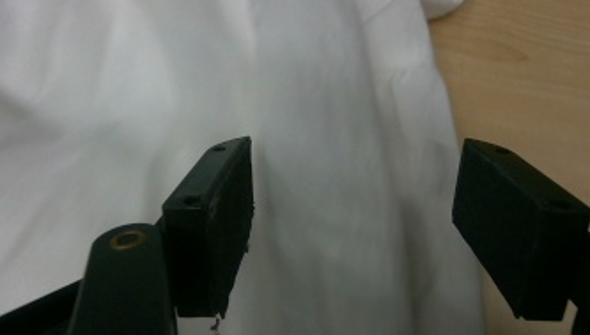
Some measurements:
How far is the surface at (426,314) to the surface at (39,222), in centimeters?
I'd say 13.5 cm.
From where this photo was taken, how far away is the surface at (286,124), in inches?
Estimated at 5.2 in.
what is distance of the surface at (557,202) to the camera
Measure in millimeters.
Around 67 mm.
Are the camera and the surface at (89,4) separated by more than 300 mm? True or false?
false
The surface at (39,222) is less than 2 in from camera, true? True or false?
false
